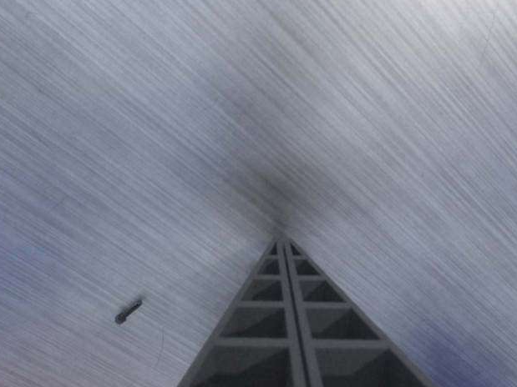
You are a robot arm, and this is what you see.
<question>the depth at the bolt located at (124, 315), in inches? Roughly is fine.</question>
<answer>around 6 inches</answer>
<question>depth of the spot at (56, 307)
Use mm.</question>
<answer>around 150 millimeters</answer>
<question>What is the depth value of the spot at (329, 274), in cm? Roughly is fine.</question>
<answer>around 14 centimeters</answer>
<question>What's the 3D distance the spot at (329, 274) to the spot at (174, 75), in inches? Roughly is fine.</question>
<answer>around 4 inches</answer>
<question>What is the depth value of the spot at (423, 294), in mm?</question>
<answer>around 144 millimeters</answer>
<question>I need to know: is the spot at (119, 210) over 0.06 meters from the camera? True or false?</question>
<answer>true</answer>
